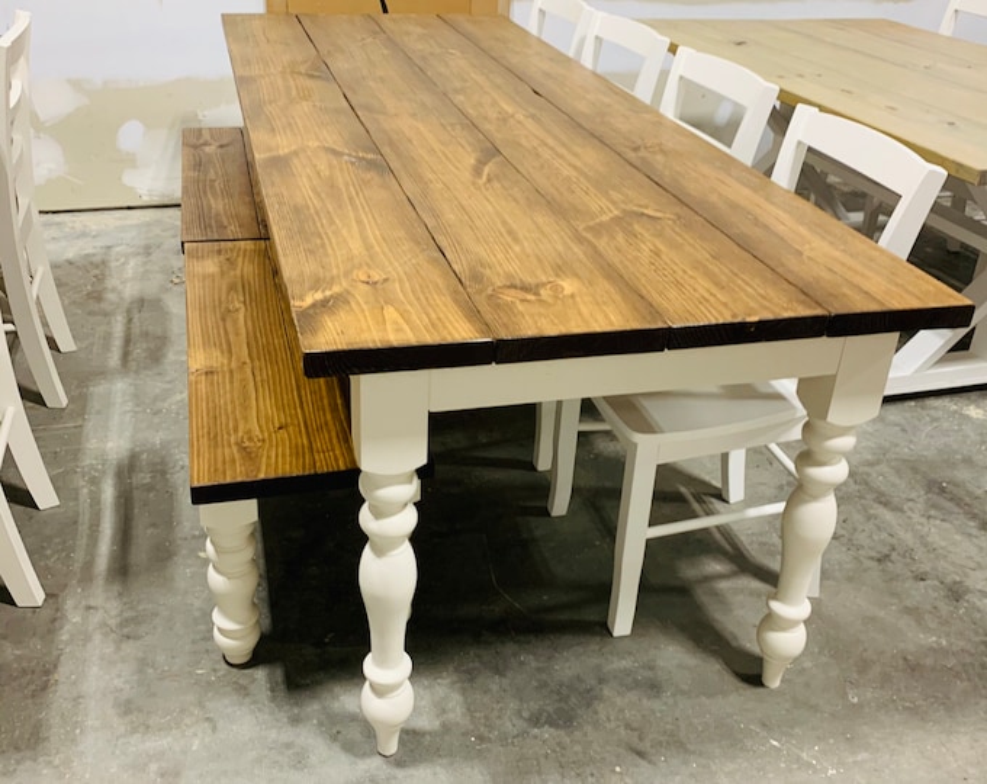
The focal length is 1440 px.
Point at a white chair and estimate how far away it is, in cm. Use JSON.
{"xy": [740, 402], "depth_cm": 265.3}
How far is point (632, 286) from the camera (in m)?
2.220
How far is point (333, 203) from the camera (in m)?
2.474
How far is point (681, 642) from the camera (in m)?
2.767
